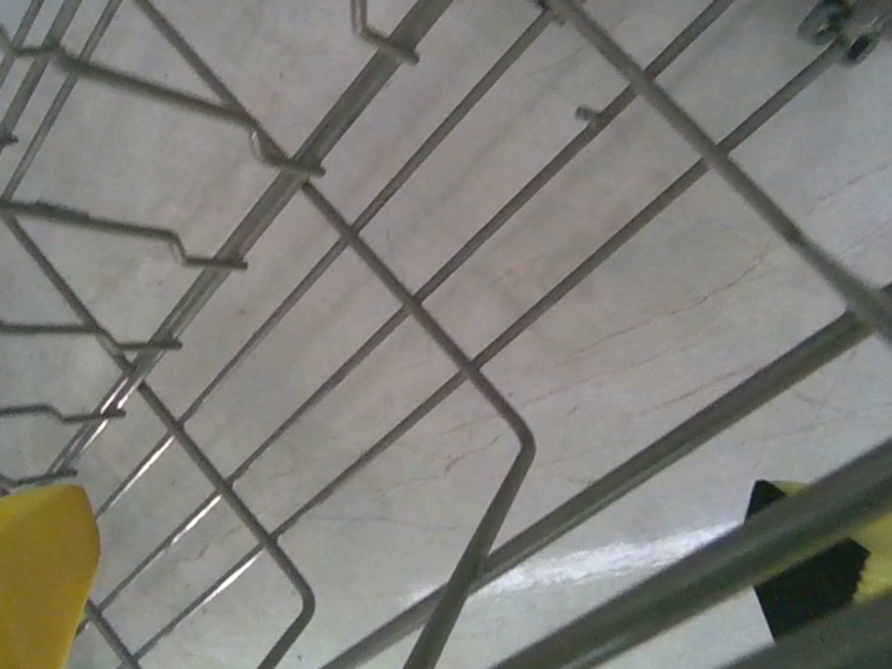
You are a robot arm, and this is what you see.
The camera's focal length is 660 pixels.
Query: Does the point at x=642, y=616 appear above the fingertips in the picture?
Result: No
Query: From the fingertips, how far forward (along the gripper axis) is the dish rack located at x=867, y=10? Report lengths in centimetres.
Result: 8.1 cm
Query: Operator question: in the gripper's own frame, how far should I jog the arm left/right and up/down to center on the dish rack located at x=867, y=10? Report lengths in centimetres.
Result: Right: 9.6 cm, up: 6.1 cm
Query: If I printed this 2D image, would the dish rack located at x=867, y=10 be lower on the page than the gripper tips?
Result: No
